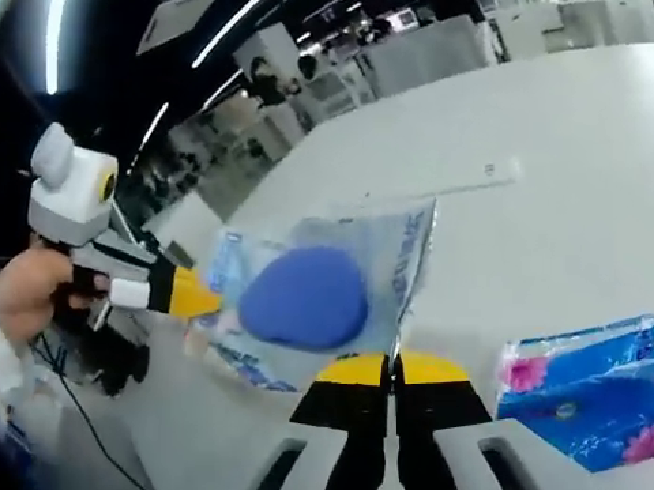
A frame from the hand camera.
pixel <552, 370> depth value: 140 millimetres
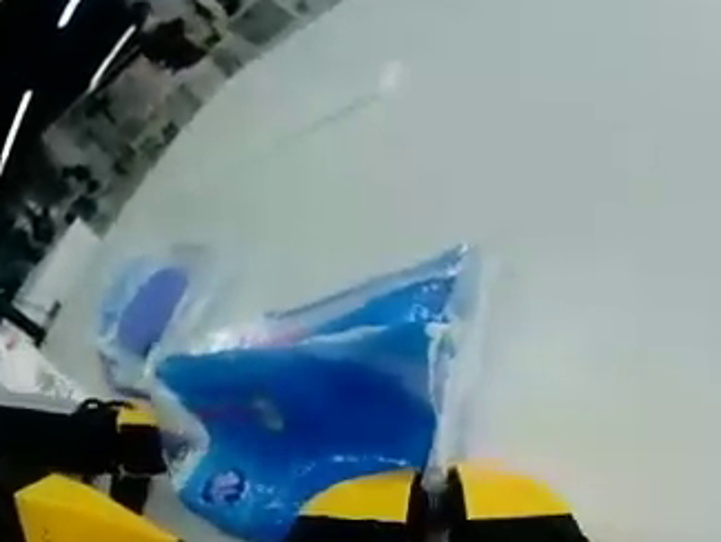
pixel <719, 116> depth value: 134 millimetres
